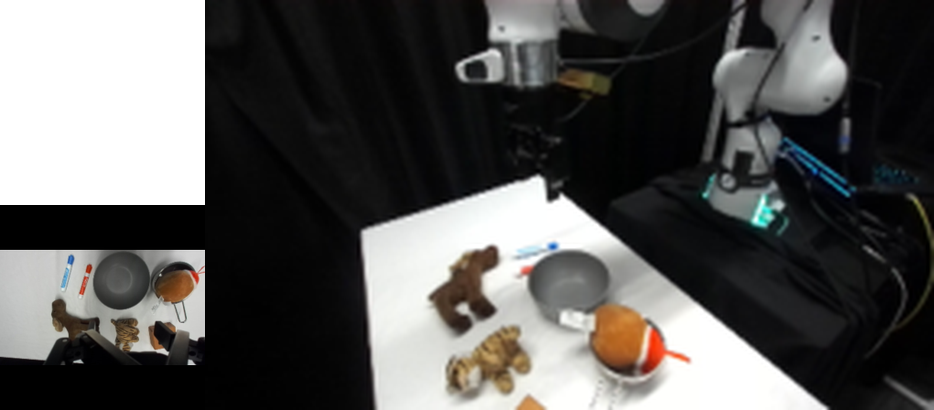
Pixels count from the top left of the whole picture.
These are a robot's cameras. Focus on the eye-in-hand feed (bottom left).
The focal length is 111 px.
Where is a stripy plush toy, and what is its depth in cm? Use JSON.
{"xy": [125, 331], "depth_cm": 39.7}
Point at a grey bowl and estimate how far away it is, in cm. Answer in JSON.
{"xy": [122, 279], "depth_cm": 39.5}
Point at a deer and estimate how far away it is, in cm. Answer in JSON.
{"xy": [69, 321], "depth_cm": 40.4}
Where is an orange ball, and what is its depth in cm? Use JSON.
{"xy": [177, 286], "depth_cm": 30.7}
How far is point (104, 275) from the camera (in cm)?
38.8
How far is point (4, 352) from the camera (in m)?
0.500
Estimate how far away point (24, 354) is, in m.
0.504
